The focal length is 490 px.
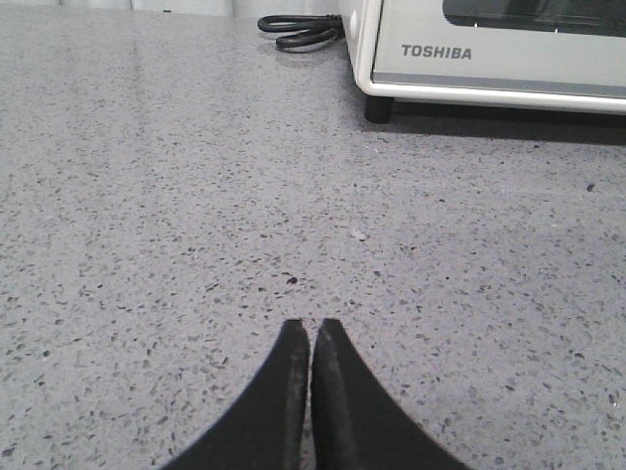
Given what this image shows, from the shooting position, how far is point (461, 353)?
17.4 cm

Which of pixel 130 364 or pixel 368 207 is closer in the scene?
pixel 130 364

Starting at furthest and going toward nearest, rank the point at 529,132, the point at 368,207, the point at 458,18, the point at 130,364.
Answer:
the point at 529,132 > the point at 458,18 > the point at 368,207 > the point at 130,364

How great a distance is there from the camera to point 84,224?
222 millimetres

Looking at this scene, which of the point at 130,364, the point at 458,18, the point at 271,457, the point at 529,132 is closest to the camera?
the point at 271,457

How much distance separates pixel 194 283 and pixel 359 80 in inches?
6.59

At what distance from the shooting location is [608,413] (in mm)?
158

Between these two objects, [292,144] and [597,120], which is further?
[597,120]

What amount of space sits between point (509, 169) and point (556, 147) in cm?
5.2

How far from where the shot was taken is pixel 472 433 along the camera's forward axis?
15.0cm

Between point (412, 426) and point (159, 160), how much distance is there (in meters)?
0.232

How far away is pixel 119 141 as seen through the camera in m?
0.287

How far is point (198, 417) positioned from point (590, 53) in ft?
0.909

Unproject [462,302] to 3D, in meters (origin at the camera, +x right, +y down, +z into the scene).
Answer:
(0.059, 0.027, 0.195)

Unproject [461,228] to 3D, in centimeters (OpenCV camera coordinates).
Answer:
(7.1, -0.3, 23.5)

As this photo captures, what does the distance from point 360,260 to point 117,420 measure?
0.110 meters

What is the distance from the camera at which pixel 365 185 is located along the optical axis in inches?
10.32

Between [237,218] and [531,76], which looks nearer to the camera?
[237,218]

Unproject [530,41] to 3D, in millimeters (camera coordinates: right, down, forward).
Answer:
(122, -109, 273)

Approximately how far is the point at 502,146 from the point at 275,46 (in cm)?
24.7

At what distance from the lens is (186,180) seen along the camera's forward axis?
0.257 m

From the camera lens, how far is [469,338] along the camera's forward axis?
0.180 meters

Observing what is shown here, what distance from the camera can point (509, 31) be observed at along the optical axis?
0.271 m
